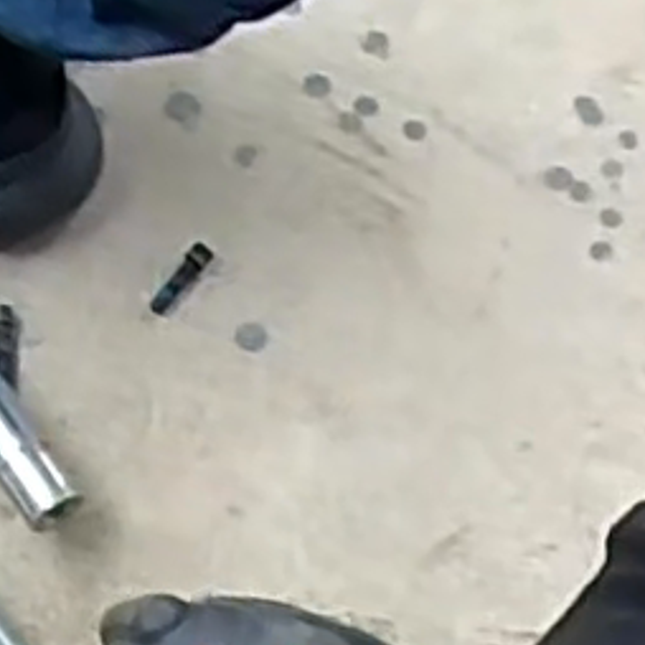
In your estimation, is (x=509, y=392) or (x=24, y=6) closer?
(x=24, y=6)

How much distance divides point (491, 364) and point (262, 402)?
0.102 meters

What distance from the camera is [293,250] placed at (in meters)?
0.721

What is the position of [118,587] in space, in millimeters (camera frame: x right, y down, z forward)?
(-85, 111, 649)

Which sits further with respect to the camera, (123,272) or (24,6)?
(123,272)

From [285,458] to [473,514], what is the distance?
0.273ft

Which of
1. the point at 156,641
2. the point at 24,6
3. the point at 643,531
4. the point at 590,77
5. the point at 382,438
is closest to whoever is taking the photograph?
the point at 156,641

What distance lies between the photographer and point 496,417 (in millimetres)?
692

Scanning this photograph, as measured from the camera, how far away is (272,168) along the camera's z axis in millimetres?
741

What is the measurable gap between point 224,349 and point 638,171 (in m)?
0.212

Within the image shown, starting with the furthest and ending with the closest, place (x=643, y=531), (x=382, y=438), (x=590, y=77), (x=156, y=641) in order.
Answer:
(x=590, y=77), (x=382, y=438), (x=643, y=531), (x=156, y=641)

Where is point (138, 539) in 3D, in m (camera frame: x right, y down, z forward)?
(-0.078, 0.092, 0.656)

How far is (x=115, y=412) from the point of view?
680mm

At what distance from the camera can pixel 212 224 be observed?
0.722m

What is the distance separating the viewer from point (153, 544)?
0.655 m

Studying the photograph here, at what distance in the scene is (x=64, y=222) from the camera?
2.315 ft

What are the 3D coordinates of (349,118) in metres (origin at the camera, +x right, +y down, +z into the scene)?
(0.012, -0.095, 0.753)

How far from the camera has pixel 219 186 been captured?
73.1cm

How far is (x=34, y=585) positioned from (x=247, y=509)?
0.096 metres

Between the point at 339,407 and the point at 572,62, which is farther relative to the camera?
the point at 572,62

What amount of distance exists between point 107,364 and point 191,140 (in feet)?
0.392

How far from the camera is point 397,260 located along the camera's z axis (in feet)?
2.374

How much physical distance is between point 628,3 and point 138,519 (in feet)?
1.165
